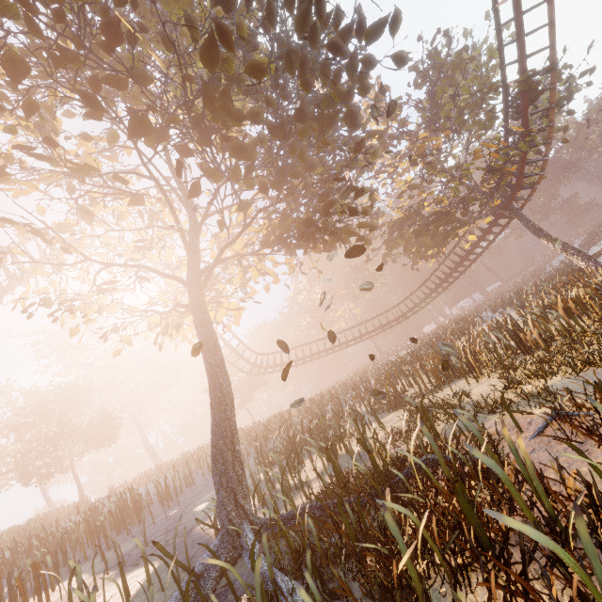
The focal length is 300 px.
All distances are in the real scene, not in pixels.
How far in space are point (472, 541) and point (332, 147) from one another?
10.0 m

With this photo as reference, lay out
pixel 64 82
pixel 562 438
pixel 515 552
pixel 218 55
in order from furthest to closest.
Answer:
pixel 64 82 → pixel 218 55 → pixel 562 438 → pixel 515 552

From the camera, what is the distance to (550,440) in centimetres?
429

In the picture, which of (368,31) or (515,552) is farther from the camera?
(368,31)

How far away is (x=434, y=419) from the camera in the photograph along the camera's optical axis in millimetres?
7418

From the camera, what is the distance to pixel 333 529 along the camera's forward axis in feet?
14.8

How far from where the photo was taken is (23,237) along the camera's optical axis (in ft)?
17.3

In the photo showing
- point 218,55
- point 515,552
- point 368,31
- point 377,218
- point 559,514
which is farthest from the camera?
point 377,218

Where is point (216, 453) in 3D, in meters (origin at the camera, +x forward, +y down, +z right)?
(5.48, 2.78, -1.53)

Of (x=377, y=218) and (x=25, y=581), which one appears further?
(x=377, y=218)

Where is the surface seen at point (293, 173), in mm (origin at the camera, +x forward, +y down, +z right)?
(6531, -2766, -173)

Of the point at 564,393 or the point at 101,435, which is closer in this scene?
the point at 564,393

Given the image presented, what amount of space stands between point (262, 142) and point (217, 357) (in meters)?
4.67

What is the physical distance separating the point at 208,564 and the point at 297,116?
7.81 metres

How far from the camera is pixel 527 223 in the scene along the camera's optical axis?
20.5 m

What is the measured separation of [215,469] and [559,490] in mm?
4893

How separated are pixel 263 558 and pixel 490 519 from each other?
3039 millimetres

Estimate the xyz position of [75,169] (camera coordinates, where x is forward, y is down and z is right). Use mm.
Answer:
(5711, -2490, -4274)

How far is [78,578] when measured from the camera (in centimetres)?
534

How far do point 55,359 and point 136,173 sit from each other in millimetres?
47675

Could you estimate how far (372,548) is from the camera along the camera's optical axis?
358cm

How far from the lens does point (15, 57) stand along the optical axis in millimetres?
4566

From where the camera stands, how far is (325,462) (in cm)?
872
